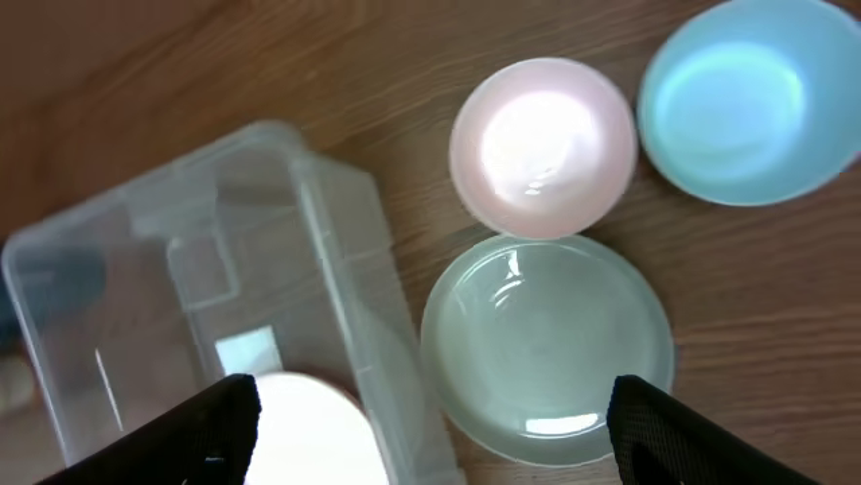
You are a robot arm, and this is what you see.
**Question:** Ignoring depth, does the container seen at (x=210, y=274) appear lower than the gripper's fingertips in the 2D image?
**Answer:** No.

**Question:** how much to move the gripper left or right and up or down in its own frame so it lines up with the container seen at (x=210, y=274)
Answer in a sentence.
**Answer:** The sideways and vertical offset from the gripper's axis to the container seen at (x=210, y=274) is 22.2 cm left and 14.3 cm down.

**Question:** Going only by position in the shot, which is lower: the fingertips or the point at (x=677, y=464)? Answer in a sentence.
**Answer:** The point at (x=677, y=464) is lower in the shot.

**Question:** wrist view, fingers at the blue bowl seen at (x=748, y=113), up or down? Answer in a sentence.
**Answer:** For the fingers to point right at the blue bowl, the wrist-cam view says move up.

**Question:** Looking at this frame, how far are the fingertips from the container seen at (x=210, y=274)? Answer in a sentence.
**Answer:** The separation between the fingertips and the container seen at (x=210, y=274) measures 41.1 cm.

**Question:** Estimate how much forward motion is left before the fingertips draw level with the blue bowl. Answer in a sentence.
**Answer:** Along the gripper's pointing direction, the blue bowl lies ahead of the fingertips by 22.8 cm.

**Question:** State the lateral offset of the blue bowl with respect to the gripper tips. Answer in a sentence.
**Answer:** The lateral shift required before the jaws line up with the blue bowl is 21.4 cm right.

